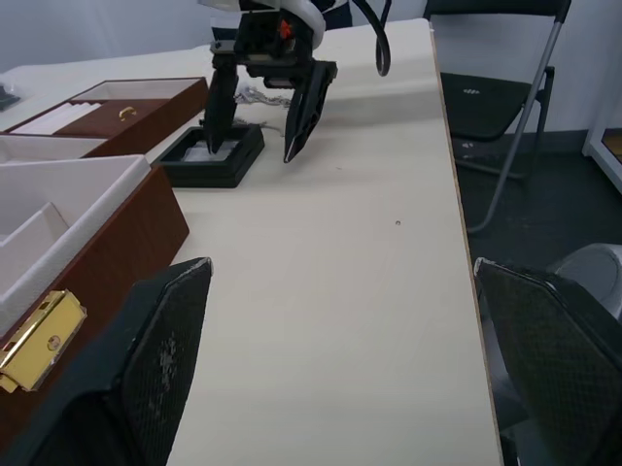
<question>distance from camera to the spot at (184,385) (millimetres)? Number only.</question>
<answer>80</answer>
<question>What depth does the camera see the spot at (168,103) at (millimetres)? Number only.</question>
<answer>373</answer>
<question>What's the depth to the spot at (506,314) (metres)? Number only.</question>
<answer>0.086</answer>
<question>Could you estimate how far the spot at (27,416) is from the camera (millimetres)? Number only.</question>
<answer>132</answer>
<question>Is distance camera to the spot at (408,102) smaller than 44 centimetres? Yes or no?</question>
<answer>yes</answer>
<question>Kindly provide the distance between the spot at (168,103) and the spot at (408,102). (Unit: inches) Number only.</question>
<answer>9.0</answer>
